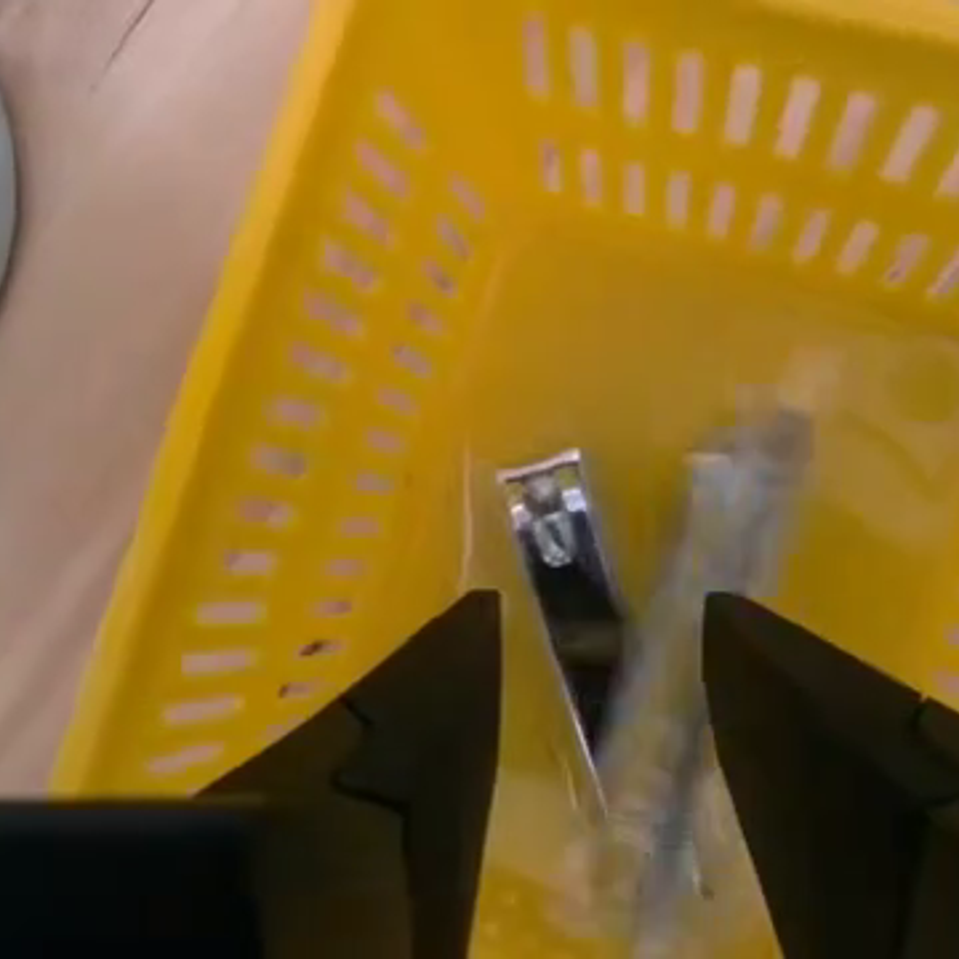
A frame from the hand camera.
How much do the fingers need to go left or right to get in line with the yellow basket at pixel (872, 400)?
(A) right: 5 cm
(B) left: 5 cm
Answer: (A) right: 5 cm
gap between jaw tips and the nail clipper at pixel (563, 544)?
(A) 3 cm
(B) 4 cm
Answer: (A) 3 cm
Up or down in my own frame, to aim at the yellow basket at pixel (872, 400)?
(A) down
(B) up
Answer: (B) up
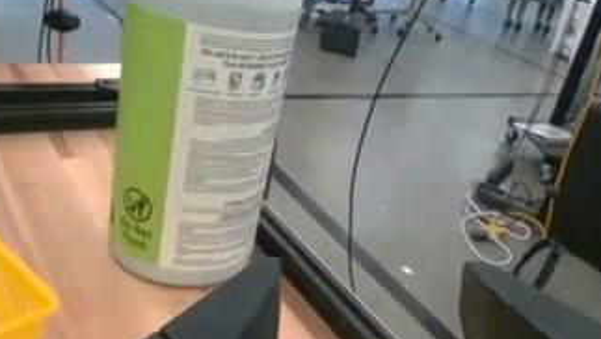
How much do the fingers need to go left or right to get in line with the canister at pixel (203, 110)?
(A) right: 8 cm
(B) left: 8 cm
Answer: (B) left: 8 cm
